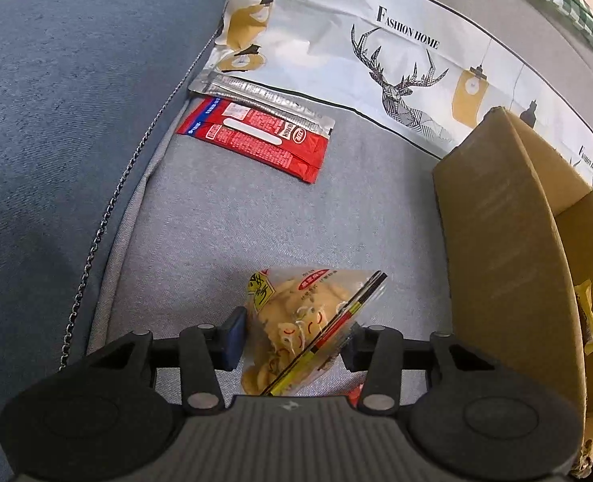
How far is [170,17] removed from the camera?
0.17 metres

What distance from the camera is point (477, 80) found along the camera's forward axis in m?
0.42

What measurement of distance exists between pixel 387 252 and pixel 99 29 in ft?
0.93

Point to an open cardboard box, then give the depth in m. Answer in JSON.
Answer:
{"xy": [502, 254], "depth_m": 0.215}

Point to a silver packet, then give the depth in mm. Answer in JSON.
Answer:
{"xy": [261, 94], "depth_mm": 301}

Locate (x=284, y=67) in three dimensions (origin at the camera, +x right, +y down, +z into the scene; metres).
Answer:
(-0.015, -0.226, 0.343)

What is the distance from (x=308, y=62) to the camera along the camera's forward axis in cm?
38.4

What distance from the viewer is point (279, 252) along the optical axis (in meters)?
0.23

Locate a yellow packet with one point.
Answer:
[591, 315]

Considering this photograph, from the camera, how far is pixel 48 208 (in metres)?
0.10

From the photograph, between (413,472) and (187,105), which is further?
(187,105)

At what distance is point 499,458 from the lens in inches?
1.38

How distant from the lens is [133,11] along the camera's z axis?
128 millimetres

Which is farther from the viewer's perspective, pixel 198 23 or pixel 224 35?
pixel 224 35

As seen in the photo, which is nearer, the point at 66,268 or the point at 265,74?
the point at 66,268

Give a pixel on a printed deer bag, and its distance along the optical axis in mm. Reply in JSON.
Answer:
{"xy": [382, 54], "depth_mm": 408}

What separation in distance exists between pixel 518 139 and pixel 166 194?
12.81 inches

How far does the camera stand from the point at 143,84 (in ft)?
0.55

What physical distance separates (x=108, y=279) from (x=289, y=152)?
0.20 meters

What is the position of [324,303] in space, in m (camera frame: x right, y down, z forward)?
(0.011, 0.026, 0.122)

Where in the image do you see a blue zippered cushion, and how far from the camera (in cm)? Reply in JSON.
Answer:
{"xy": [60, 134], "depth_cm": 9.7}

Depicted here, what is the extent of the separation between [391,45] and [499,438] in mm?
523
